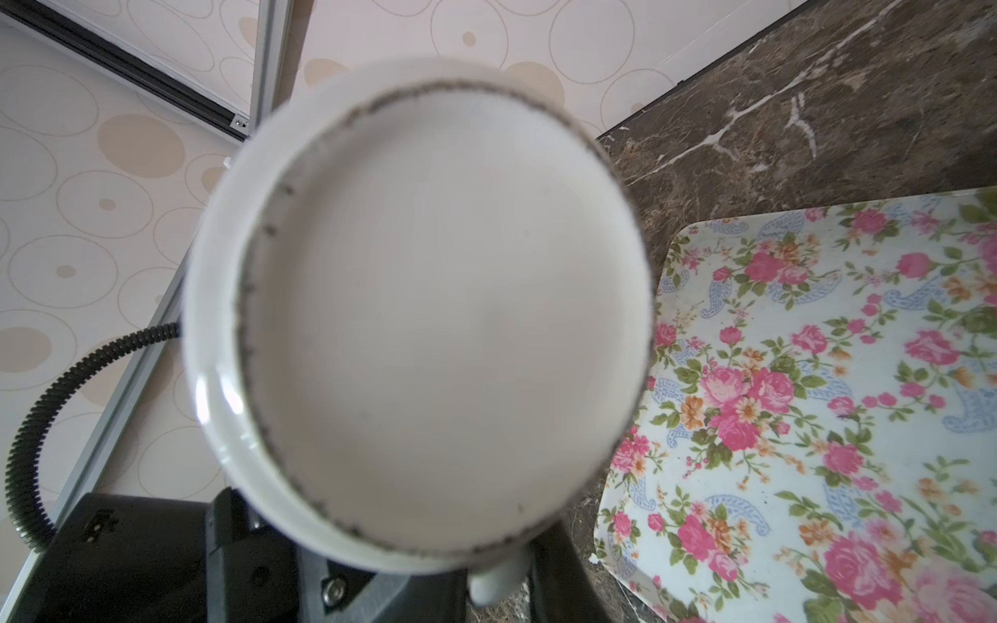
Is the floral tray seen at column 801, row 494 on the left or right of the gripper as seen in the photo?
right
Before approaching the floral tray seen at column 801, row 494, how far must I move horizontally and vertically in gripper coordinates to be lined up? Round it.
right by 0.19 metres and down by 0.11 metres
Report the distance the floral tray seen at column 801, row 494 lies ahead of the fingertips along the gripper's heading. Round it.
0.08 metres
